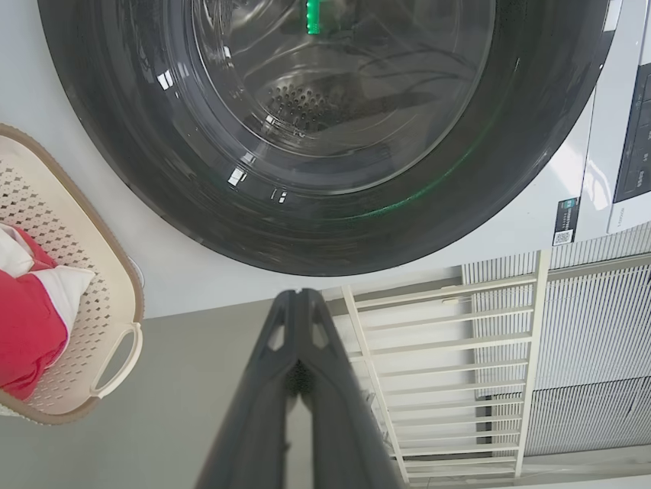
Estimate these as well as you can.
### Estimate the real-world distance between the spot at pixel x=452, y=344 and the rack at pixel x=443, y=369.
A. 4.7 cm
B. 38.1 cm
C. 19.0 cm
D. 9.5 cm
C.

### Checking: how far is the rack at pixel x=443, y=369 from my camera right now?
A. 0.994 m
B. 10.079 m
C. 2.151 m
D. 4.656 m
C.

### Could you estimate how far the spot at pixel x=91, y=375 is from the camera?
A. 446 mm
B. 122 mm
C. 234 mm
A.

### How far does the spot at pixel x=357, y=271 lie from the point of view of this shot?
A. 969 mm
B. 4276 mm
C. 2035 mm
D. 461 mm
D.

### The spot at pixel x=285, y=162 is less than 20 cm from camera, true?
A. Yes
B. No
B.

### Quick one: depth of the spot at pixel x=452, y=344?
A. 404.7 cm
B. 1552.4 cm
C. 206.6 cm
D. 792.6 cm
C.

